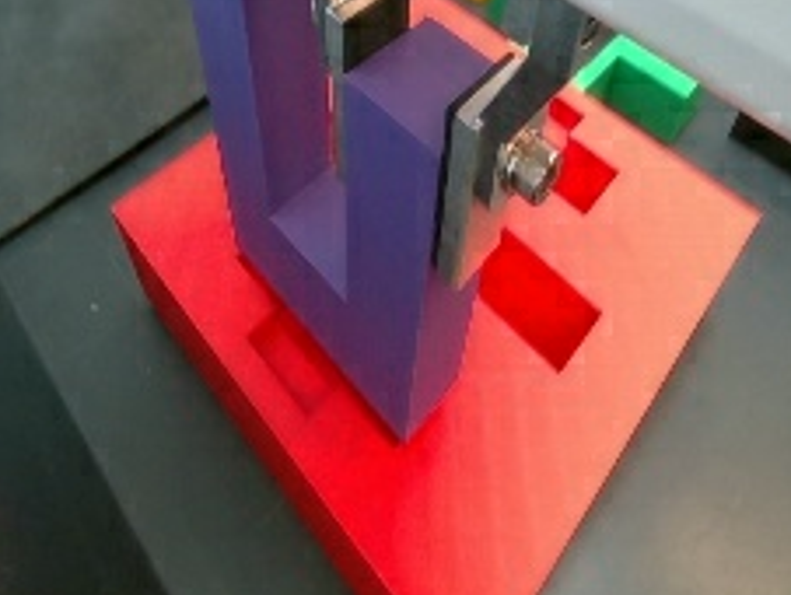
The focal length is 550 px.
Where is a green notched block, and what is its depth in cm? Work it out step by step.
Pixel: (656, 96)
Opposite edges: (596, 58), (690, 118)
Size in pixels = sqrt((690 - 596)**2 + (118 - 58)**2) = 112 px
Real size ~ 7.1 cm
Depth = focal length * real size / size in pixels = 550 * 7.1 / 112 = 34.9 cm
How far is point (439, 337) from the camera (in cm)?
17.8
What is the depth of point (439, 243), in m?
0.142
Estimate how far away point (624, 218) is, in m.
0.269
